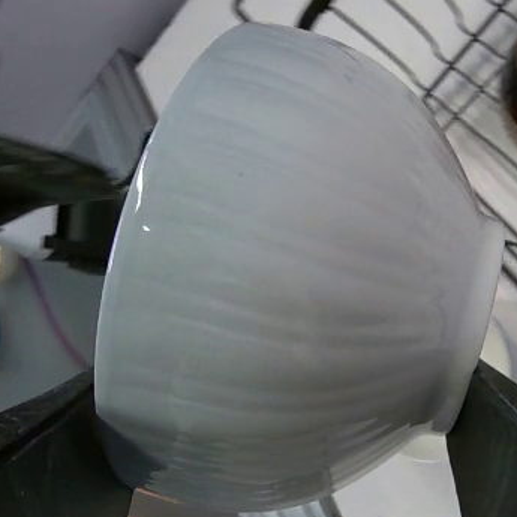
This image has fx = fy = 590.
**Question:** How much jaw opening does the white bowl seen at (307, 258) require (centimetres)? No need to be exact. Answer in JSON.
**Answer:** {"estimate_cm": 7}

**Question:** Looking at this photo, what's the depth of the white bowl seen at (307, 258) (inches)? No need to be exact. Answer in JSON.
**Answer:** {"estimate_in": 4}

